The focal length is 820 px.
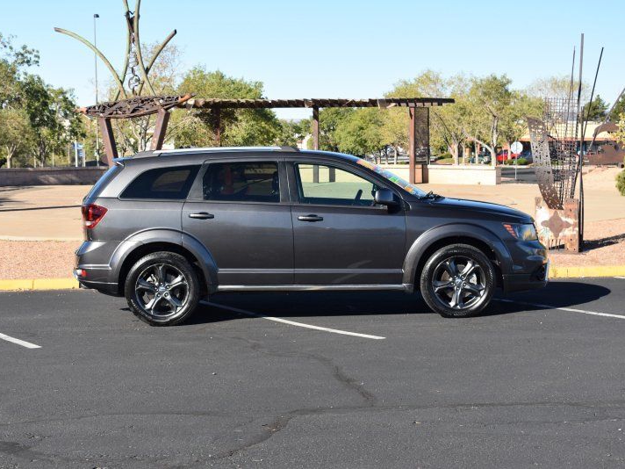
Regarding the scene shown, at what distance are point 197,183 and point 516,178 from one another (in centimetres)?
4400

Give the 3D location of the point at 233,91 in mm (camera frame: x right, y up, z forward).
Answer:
(-6046, 10854, 62470)

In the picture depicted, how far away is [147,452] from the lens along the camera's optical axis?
4.83 m

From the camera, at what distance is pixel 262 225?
8.58 metres

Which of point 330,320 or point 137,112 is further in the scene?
point 137,112

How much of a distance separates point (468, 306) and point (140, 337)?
136 inches

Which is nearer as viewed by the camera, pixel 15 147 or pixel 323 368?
pixel 323 368

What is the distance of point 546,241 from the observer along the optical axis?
1348 cm

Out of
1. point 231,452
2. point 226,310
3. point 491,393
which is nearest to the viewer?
point 231,452

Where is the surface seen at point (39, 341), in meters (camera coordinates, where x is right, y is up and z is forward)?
(-2.65, -1.04, 7.95)

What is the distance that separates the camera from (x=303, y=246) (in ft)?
28.2

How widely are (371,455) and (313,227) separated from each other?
4090 mm

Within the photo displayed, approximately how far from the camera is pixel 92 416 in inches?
218

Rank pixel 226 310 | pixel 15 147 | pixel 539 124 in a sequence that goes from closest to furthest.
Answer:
pixel 226 310 < pixel 539 124 < pixel 15 147

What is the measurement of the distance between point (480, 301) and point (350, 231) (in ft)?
5.27

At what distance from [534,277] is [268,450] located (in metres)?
4.91

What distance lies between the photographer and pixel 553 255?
13034 mm

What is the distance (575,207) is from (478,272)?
4965mm

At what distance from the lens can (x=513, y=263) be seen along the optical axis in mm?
8820

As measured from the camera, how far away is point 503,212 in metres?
8.96

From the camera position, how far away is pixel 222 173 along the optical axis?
8.78 metres

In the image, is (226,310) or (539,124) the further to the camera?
(539,124)

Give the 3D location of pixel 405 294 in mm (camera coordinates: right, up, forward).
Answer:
(1187, -764, 10451)
